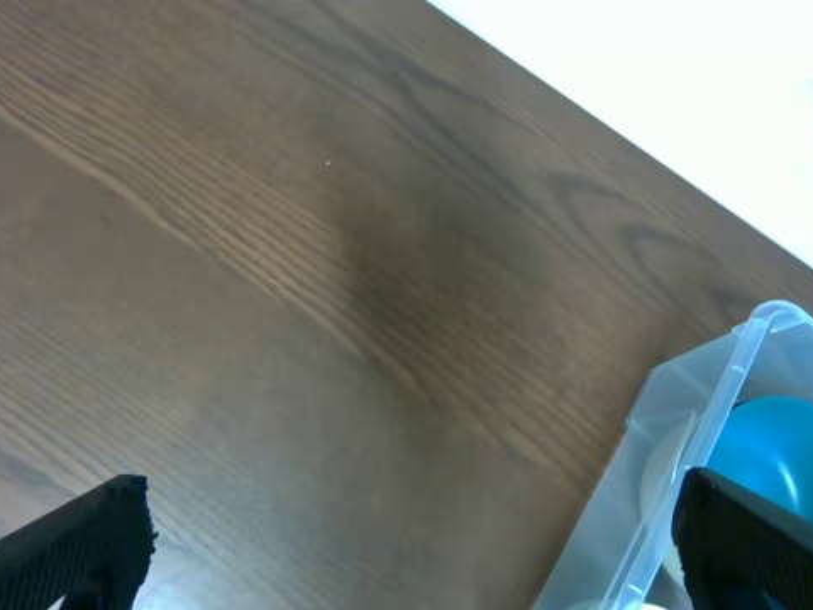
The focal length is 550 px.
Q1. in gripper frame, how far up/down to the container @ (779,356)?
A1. 5.5 in down

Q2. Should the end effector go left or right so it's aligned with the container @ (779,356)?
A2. right

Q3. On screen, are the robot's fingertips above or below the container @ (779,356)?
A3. below

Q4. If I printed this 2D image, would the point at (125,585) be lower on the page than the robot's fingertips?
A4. yes

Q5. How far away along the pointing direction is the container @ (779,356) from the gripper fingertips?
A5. approx. 11.0 in

